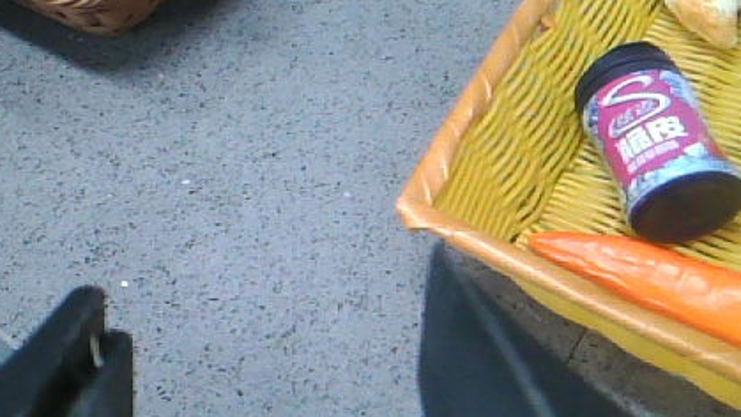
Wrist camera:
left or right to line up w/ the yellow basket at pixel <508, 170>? right
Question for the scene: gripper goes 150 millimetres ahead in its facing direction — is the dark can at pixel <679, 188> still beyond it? yep
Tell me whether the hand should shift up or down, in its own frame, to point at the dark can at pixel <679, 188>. down
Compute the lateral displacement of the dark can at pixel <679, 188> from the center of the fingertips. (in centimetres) right by 16.4 centimetres
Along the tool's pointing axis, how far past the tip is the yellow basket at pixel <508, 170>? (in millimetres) ~247 millimetres
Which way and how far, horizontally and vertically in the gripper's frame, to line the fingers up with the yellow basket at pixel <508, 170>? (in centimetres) right by 10.6 centimetres / down by 8.8 centimetres
